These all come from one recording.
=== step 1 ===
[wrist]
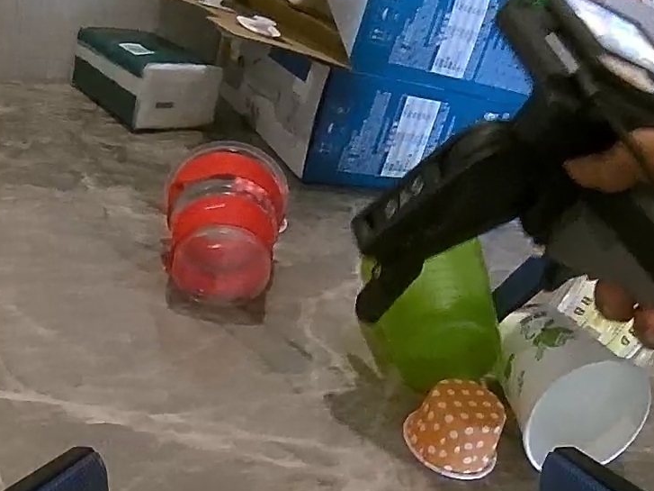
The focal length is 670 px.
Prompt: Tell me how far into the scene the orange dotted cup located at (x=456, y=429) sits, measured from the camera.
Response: 11.7 inches

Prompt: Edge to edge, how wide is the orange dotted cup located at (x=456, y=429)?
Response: 1.8 inches

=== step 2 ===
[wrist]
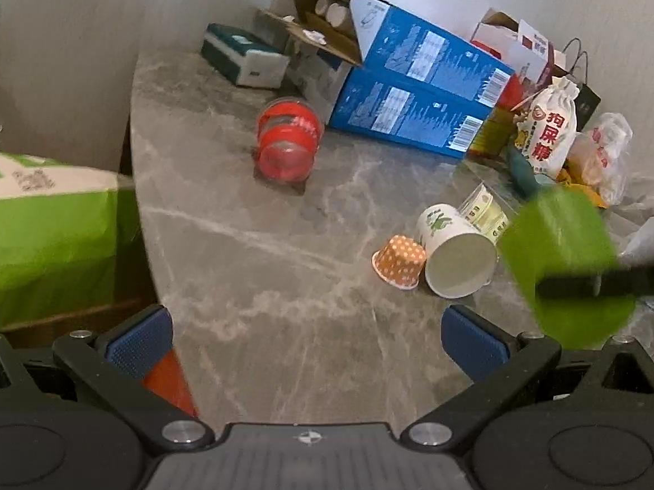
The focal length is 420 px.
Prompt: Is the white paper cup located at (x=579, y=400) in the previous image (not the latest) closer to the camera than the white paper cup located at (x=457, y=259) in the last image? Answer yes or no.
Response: Yes

